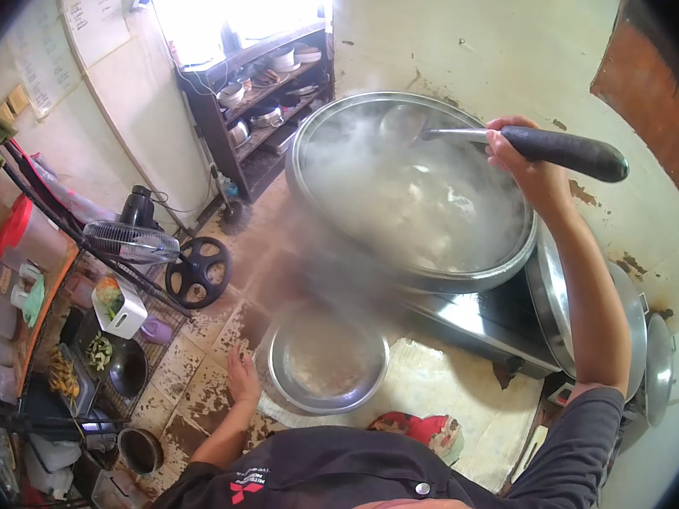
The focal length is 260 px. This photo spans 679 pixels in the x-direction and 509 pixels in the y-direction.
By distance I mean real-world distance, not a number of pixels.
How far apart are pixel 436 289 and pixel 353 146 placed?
330 mm

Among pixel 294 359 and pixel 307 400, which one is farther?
pixel 294 359

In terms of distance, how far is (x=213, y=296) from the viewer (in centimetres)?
147.2

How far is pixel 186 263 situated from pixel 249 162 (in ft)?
2.91

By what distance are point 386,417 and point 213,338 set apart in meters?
1.21

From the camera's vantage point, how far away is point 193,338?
1.33 m

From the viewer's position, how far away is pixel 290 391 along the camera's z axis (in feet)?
1.62

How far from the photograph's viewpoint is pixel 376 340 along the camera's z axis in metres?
0.57

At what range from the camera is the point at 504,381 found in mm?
512

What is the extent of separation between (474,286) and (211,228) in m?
1.82

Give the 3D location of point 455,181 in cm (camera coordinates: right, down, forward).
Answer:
(26.3, -16.5, 53.5)

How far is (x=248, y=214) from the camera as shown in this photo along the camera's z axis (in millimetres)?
1818

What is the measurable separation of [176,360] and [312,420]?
4.084 ft

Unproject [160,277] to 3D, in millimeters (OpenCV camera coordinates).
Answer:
(-1270, 151, 1535)

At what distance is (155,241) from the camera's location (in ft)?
3.38

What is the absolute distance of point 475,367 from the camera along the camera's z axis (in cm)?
54.1

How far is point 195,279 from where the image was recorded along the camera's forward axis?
4.847 feet

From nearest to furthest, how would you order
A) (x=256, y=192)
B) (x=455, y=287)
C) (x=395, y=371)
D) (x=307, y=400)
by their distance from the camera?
(x=455, y=287) < (x=307, y=400) < (x=395, y=371) < (x=256, y=192)

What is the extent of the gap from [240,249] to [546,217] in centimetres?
181.8

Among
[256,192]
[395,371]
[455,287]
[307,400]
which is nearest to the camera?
[455,287]

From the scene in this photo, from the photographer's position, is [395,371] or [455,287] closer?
[455,287]

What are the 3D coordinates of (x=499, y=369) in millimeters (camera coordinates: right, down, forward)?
(408, 286, 526)

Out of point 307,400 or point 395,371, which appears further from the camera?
point 395,371
